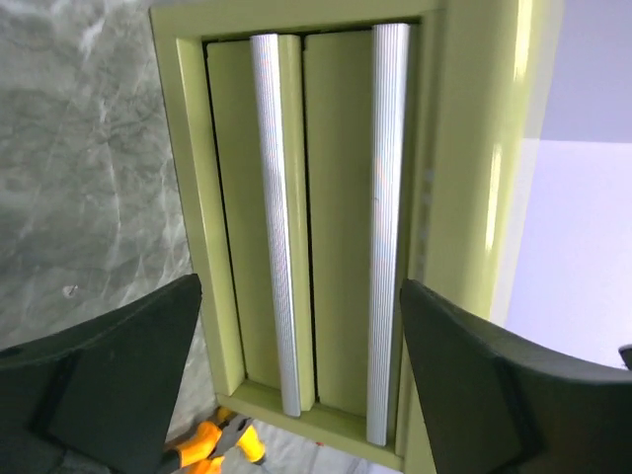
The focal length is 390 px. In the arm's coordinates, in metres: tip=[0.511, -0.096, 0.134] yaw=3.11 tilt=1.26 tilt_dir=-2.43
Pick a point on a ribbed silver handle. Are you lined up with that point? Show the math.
Ribbed silver handle: pixel (389, 39)
Spot straight below the gripper: (96, 255)
Gap right in the picture ≈ 0.038 m
Gap up in the picture ≈ 0.097 m
Picture right, in the arm's axes = (cos(yaw), sin(yaw)) = (cos(3.11), sin(3.11)) = (-1.000, 0.032)
Picture up, in the arm's axes = (-sin(yaw), cos(yaw)) = (-0.032, -1.000)
Move = gap right × picture right + gap up × picture up = 0.038 × (-1.000, 0.032) + 0.097 × (-0.032, -1.000) = (-0.041, -0.096) m
New position = tip + move = (0.511, -0.096) + (-0.041, -0.096) = (0.470, -0.192) m
Length of the move = √((-0.041)² + (-0.096)²) = 0.104 m
Lined up (within 0.02 m)? 0.104 ≥ 0.02, so no
